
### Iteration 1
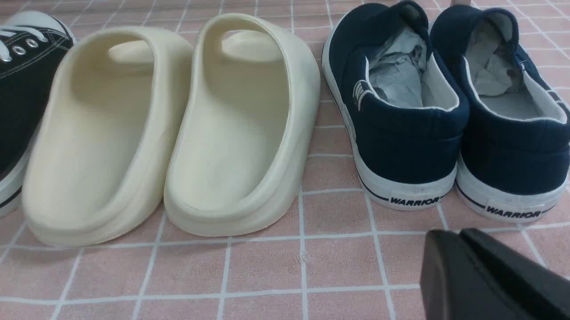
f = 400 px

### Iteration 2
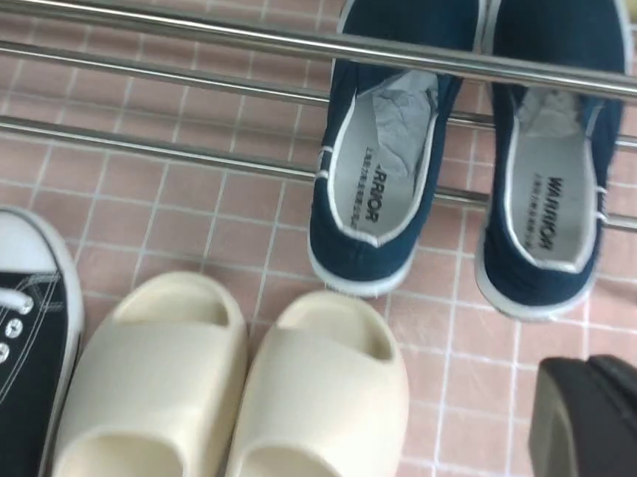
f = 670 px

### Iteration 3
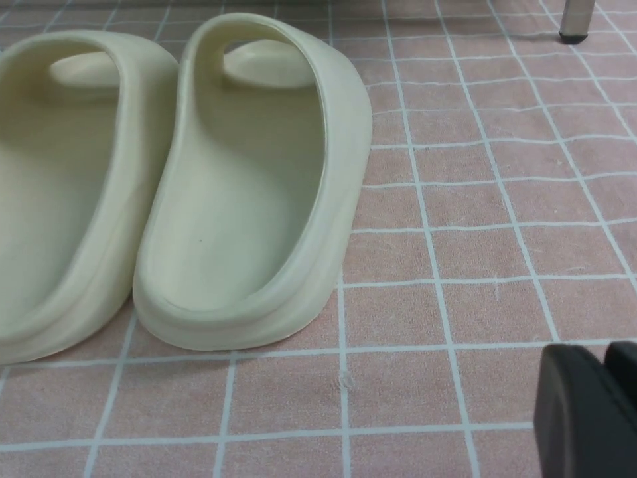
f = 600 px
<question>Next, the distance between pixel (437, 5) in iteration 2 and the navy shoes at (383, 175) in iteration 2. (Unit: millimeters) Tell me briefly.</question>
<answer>They're about 120 millimetres apart.</answer>
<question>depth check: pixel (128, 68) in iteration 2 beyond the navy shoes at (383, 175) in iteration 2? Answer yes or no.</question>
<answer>Yes.</answer>
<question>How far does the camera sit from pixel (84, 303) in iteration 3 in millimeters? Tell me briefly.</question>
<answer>Estimated at 271 millimetres.</answer>
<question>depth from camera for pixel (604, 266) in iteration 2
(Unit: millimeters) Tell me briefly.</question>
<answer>Its depth is about 505 millimetres.</answer>
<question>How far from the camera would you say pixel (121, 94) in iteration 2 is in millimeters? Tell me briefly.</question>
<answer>568 millimetres or so.</answer>
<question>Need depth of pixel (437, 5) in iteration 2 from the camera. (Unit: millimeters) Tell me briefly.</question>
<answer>I'd say 429 millimetres.</answer>
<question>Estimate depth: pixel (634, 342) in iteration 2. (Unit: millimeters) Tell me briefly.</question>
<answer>The camera is 485 millimetres from pixel (634, 342) in iteration 2.</answer>
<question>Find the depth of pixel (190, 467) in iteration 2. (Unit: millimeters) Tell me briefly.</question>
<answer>Approximately 391 millimetres.</answer>
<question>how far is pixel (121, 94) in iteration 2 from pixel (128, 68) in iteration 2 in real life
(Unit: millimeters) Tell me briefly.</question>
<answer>The distance is about 23 millimetres.</answer>
